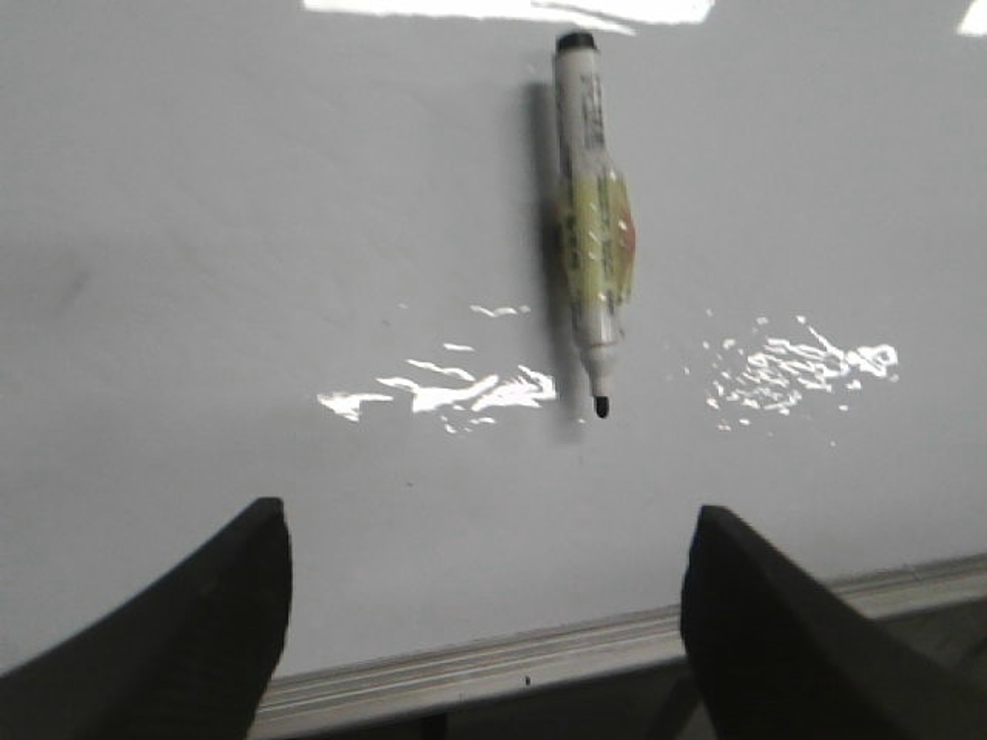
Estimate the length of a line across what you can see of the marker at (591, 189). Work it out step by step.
Real span ~ 10.8 cm
Edge pixels: (572, 32), (614, 364)
Span in pixels = sqrt((614 - 572)**2 + (364 - 32)**2) = 335 px
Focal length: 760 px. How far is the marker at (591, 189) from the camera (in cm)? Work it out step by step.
Depth = focal length * real span / span in pixels = 760 * 10.8 / 335 = 24.5 cm
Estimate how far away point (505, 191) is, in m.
0.27
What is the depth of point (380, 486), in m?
0.25
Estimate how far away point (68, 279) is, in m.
0.23
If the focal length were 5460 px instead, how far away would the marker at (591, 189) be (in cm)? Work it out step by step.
Depth = focal length * real span / span in pixels = 5460 * 10.8 / 335 = 176.0 cm
